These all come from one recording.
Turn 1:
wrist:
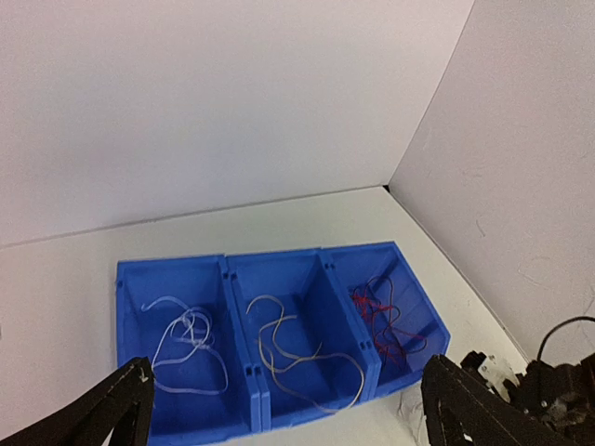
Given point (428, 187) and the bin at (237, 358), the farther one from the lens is point (428, 187).
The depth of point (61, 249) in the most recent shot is 482 mm.
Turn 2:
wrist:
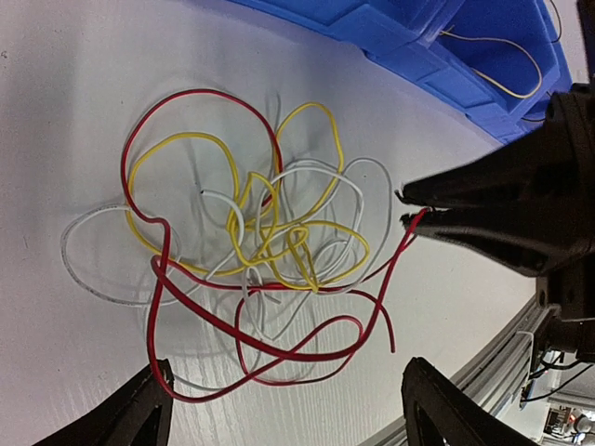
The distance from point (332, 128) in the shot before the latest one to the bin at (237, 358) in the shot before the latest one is 498 mm.
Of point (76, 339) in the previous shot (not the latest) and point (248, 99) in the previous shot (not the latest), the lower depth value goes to point (76, 339) in the previous shot (not the latest).
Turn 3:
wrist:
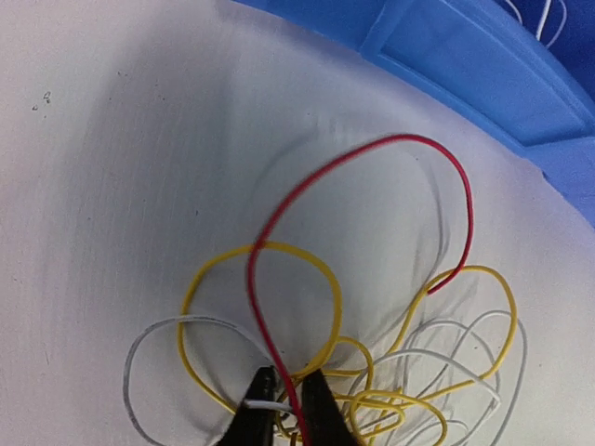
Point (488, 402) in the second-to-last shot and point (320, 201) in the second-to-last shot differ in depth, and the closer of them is point (320, 201) in the second-to-last shot.
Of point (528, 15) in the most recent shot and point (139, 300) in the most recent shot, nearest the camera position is point (139, 300) in the most recent shot.
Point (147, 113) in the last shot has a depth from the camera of 90 mm.
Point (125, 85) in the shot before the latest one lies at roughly 125 mm from the camera.
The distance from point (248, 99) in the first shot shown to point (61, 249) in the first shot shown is 441 mm.
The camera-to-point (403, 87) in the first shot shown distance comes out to 658 mm.
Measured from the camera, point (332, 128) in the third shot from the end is 657 mm away.
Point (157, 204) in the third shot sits 91 mm from the camera.
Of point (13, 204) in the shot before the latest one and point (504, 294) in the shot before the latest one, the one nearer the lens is point (13, 204) in the shot before the latest one.
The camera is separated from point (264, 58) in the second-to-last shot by 165 mm.
